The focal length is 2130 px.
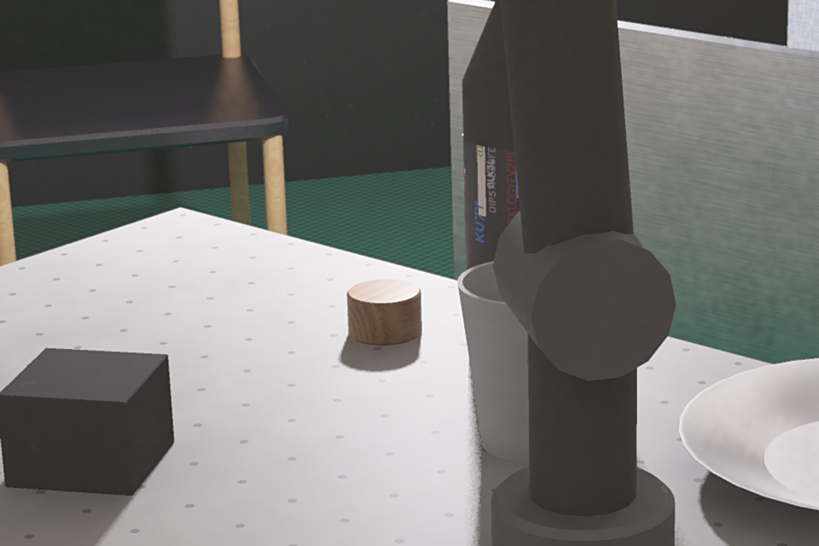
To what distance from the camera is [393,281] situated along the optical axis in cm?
147.5

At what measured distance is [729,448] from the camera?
1.239 metres

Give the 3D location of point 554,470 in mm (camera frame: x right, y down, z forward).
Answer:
(75, 102, 1103)

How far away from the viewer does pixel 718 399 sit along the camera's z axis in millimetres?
1285

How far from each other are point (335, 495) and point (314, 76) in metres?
3.037

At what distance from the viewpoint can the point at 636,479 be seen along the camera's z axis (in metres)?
1.122

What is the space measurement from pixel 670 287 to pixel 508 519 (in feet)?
0.503

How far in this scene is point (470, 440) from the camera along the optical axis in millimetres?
1289

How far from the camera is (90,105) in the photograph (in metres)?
3.050

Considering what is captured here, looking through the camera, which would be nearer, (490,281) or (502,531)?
(502,531)

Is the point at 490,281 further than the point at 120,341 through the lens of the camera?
No

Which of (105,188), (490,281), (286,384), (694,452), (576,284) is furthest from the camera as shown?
(105,188)

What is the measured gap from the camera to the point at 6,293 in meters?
1.566

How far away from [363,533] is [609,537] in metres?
0.153

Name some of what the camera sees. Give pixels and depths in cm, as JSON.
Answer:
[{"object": "cylinder", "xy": [384, 311], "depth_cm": 143.4}]

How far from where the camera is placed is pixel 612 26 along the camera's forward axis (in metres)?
1.034

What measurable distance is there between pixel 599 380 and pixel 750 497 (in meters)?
0.169

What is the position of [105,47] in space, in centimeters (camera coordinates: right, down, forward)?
(-58.5, -43.4, 410.0)
